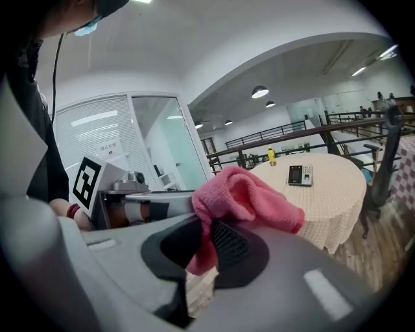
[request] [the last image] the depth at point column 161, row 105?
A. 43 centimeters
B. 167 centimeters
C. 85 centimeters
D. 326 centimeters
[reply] B. 167 centimeters
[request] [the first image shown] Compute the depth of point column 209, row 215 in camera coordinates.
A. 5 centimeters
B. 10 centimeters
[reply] B. 10 centimeters
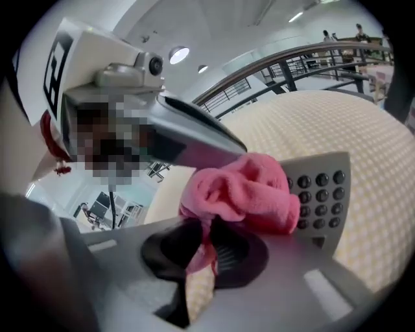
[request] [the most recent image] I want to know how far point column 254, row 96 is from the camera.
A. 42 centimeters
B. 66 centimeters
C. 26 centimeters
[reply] B. 66 centimeters
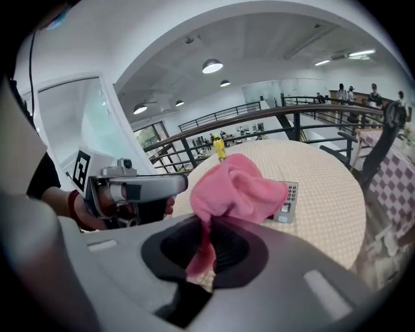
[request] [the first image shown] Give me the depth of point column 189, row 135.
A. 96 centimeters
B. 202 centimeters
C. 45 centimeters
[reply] B. 202 centimeters
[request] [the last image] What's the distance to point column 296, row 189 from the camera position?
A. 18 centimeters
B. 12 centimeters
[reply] A. 18 centimeters
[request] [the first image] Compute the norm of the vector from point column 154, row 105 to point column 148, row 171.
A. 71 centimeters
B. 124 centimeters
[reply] B. 124 centimeters
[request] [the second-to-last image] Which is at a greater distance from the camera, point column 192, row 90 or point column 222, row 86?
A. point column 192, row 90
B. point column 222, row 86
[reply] A. point column 192, row 90
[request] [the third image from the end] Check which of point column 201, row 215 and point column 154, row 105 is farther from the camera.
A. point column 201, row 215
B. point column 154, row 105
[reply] B. point column 154, row 105
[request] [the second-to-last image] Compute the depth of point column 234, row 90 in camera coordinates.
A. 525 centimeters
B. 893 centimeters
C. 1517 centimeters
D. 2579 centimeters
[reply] A. 525 centimeters
